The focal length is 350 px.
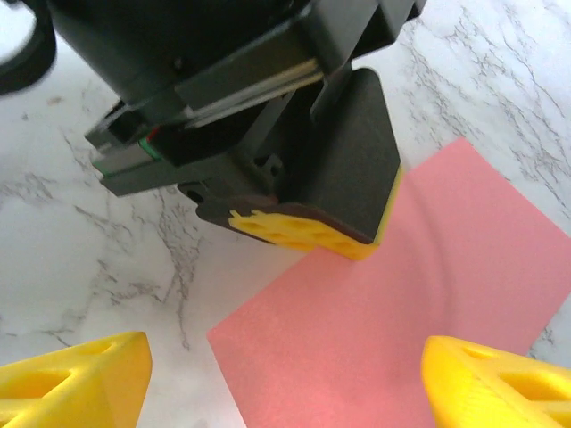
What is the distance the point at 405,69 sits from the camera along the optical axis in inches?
9.33

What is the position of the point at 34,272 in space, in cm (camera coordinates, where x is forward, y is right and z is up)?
(13.9, -10.0, -2.2)

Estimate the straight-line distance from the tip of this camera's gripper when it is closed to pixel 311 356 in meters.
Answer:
0.056

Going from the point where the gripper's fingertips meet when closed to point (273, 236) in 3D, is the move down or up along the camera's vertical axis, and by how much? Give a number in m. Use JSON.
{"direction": "up", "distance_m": 0.029}

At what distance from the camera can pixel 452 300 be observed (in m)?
0.166

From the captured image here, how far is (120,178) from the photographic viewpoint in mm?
104

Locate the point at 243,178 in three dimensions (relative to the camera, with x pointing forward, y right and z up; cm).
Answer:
(7.9, -0.9, 0.9)

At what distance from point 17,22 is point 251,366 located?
22.3 cm

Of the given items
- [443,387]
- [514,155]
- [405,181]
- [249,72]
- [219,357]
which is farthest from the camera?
[514,155]

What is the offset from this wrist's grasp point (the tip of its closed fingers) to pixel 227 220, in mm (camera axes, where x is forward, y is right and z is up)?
(20, -19, 35)

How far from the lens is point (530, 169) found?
21.5cm

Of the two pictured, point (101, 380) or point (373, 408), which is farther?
point (373, 408)

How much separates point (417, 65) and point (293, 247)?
185 millimetres

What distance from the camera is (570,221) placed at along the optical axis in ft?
0.662

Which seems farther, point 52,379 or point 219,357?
point 219,357

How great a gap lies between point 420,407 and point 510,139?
0.580ft

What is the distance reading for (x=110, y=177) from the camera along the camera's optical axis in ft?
0.353

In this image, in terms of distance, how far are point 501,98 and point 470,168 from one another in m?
0.077

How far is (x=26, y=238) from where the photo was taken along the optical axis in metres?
0.144

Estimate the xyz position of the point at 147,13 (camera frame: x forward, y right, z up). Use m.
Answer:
(0.066, -0.026, 0.038)

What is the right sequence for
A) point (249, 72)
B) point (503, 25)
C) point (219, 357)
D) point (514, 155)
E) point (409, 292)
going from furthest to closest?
point (503, 25) → point (514, 155) → point (409, 292) → point (219, 357) → point (249, 72)

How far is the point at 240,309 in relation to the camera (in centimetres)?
14.7

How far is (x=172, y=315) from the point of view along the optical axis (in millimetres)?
141

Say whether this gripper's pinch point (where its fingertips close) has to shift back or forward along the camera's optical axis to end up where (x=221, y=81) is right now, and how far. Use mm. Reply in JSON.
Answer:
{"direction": "back", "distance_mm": 33}

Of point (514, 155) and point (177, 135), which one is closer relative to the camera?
point (177, 135)

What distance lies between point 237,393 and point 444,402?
0.079 meters
